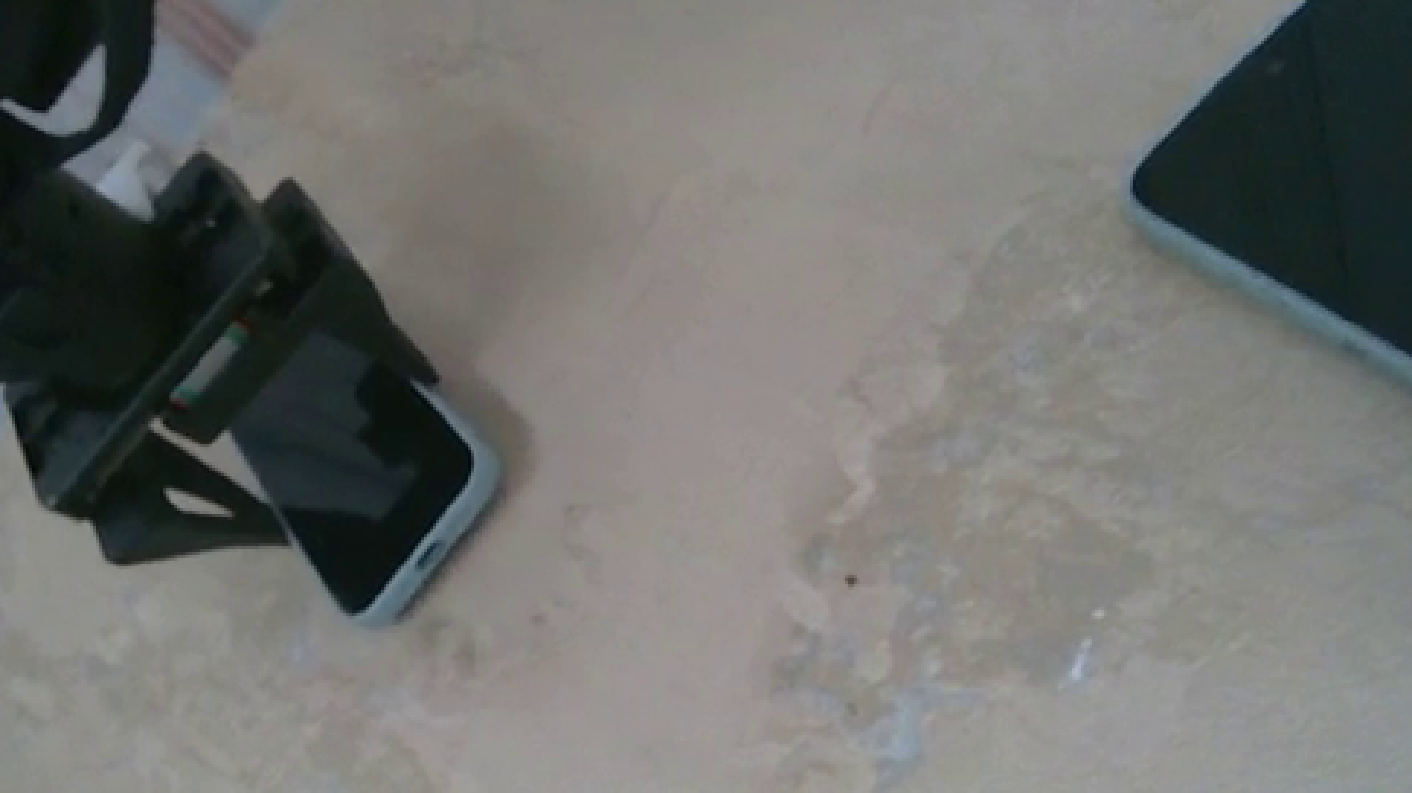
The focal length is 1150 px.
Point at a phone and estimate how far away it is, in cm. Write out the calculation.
Location: (376, 480)
Opposite edges: (296, 544), (427, 388)
Size in pixels = sqrt((427 - 296)^2 + (544 - 388)^2) = 204 px
Actual size ≈ 7.0 cm
Depth = focal length * actual size / size in pixels = 1150 * 7.0 / 204 = 39.5 cm
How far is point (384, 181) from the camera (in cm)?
49.6
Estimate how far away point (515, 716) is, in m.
0.335
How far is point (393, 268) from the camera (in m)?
0.465
